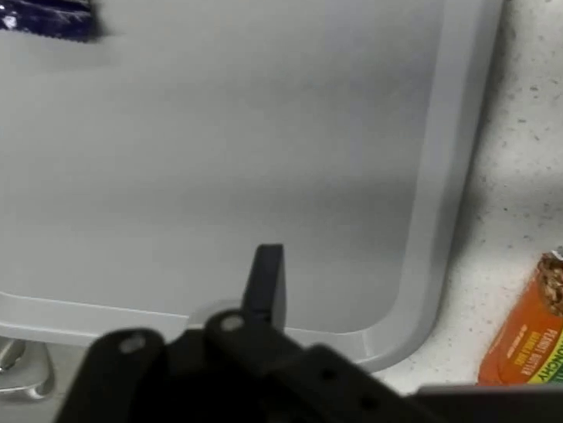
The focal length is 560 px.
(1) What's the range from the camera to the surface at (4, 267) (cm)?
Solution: roughly 35.1 cm
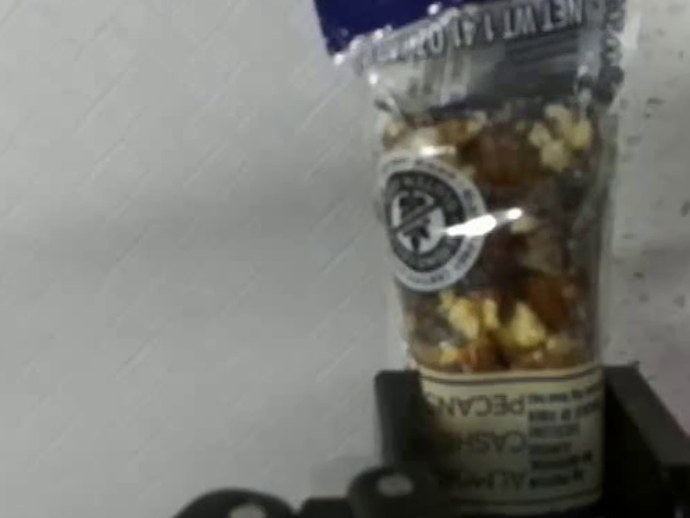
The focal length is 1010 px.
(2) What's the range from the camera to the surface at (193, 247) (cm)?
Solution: roughly 22.3 cm
